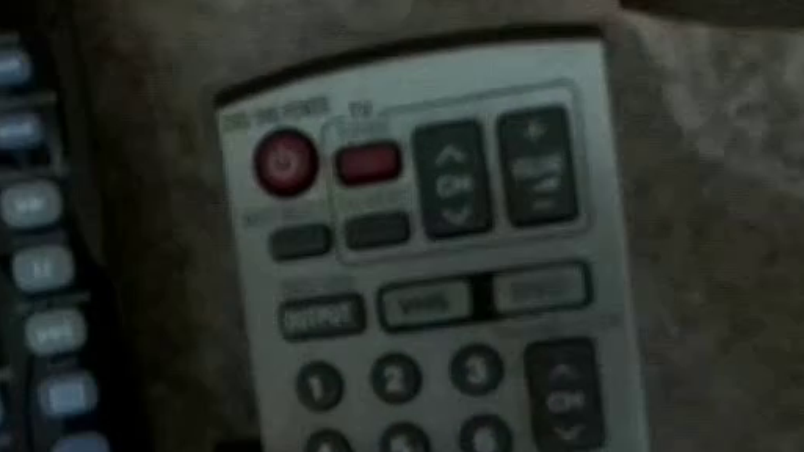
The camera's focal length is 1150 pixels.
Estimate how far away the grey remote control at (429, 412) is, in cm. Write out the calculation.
Actual span ≈ 5.0 cm
Opposite edges: (261, 433), (640, 387)
Span in pixels = √((640 − 261)² + (433 − 387)²) = 382 px
Distance = focal length × actual span ÷ span in pixels = 1150 × 5.0 ÷ 382 = 15.1 cm
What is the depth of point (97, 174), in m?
0.166
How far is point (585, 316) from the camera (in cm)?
14.6
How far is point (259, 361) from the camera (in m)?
0.155
